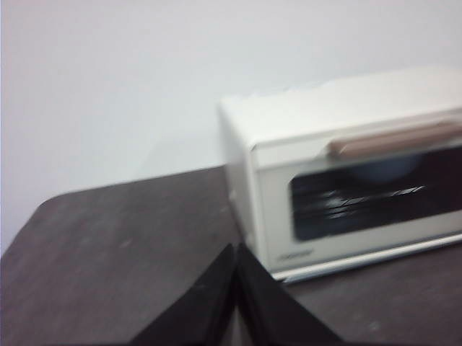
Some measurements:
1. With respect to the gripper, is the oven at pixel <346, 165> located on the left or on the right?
Confirmed: right.
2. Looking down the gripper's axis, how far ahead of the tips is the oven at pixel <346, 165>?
Roughly 21.6 centimeters ahead of the tips.
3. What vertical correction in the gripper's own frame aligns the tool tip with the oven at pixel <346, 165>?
It's 4.0 centimeters down.
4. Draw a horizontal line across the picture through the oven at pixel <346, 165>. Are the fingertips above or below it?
The fingertips appear below the oven at pixel <346, 165> in the picture.
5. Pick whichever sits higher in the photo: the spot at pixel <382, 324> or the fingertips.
In the photo, the fingertips appear higher than the spot at pixel <382, 324>.
